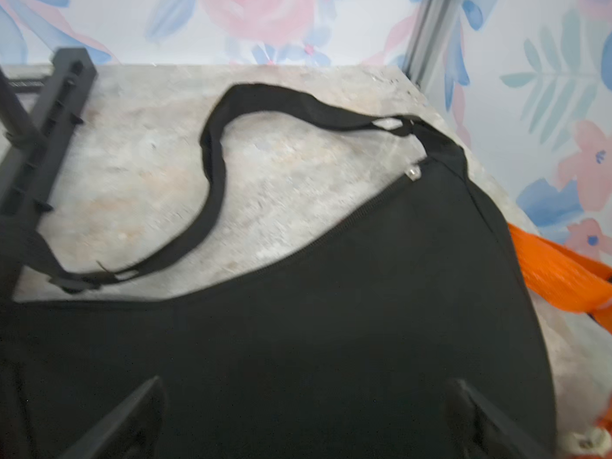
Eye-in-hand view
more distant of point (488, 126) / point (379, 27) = Point (379, 27)
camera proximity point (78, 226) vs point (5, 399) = Point (5, 399)
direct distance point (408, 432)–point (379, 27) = 45.1 cm
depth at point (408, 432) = 12.8 cm
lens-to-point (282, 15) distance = 37.8 cm
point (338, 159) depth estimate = 27.5 cm
